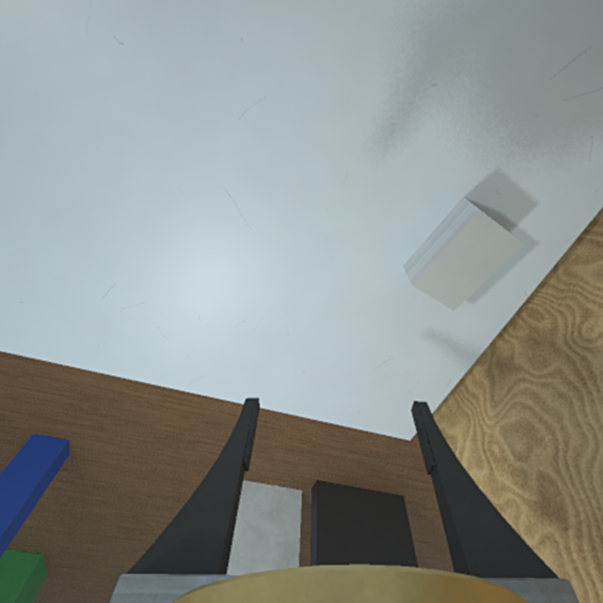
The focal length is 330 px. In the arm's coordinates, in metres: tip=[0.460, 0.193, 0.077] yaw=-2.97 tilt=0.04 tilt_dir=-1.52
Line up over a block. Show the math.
Block: at (460, 255)
Where the gripper would land: (329, 272)
Offset right in the picture ~ 0.070 m
Offset up in the picture ~ 0.024 m
Picture right, in the arm's axes = (cos(yaw), sin(yaw)) = (cos(-2.97), sin(-2.97)) = (-0.985, -0.171)
Picture up, in the arm's axes = (-sin(yaw), cos(yaw)) = (0.171, -0.985)
Move = offset right * picture right + offset up * picture up = 0.070 * (-0.985, -0.171) + 0.024 * (0.171, -0.985) = (-0.065, -0.036) m
Target = tip + move = (0.460, 0.193) + (-0.065, -0.036) = (0.395, 0.157) m
Length of the move = sqrt((-0.065)**2 + (-0.036)**2) = 0.074 m
Lined up before the move (within 0.02 m)? 0.074 >= 0.02, so no
